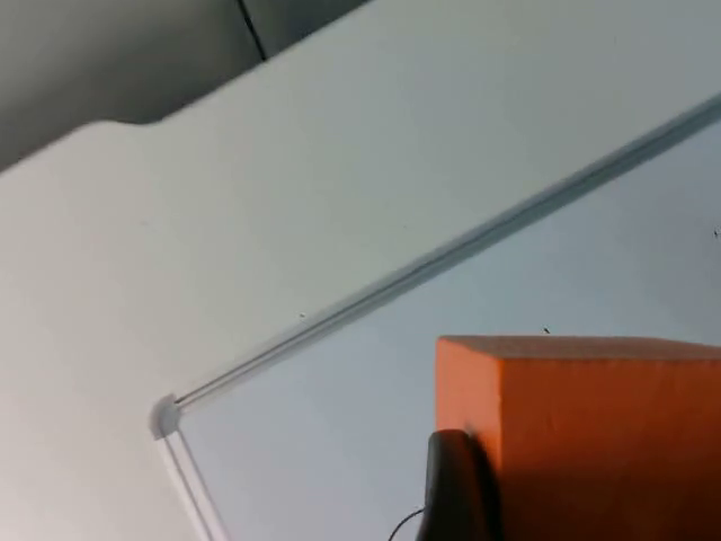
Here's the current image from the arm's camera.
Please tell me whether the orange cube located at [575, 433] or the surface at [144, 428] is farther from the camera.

the surface at [144, 428]

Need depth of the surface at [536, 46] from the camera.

~50.5 cm

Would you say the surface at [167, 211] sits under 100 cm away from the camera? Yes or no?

yes

